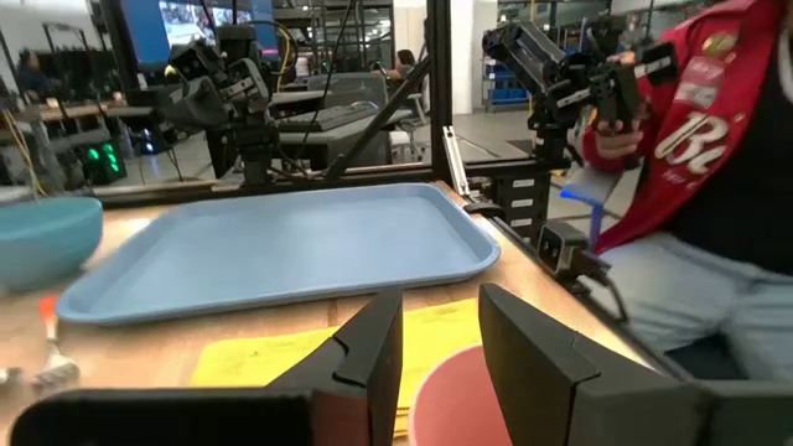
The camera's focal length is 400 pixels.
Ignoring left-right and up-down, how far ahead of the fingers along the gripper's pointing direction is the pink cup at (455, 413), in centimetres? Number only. 3.3
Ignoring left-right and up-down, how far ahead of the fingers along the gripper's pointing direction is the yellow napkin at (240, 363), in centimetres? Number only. 15.0
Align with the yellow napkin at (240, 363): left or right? left
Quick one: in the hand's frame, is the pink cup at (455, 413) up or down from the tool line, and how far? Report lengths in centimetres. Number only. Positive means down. +7.3
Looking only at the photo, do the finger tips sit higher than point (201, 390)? yes
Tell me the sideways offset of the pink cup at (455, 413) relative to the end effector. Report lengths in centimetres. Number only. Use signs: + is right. +1.3
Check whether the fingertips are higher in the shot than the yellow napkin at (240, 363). yes
